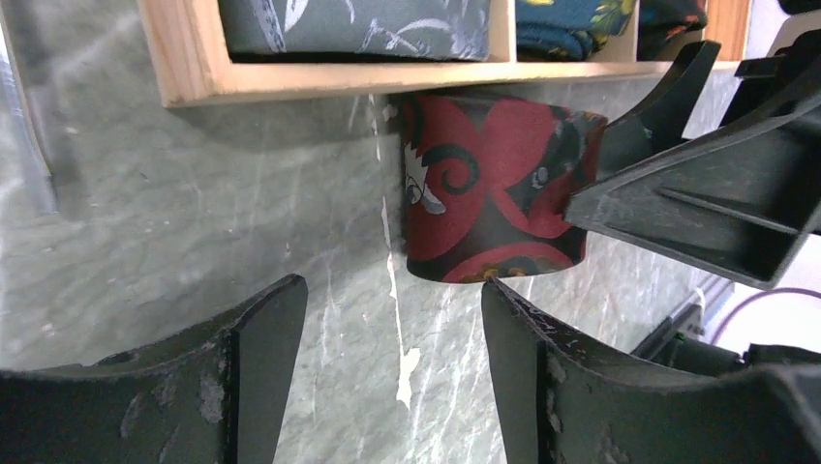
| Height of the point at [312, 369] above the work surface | 0 centimetres |
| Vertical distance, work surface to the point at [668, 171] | 9 centimetres |
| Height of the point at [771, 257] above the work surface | 13 centimetres |
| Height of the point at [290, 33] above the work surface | 5 centimetres |
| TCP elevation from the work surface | 4 centimetres |
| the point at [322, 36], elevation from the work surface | 6 centimetres |
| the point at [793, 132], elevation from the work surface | 12 centimetres |
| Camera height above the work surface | 15 centimetres |
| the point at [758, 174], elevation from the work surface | 12 centimetres |
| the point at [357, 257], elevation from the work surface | 0 centimetres |
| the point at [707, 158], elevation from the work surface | 10 centimetres |
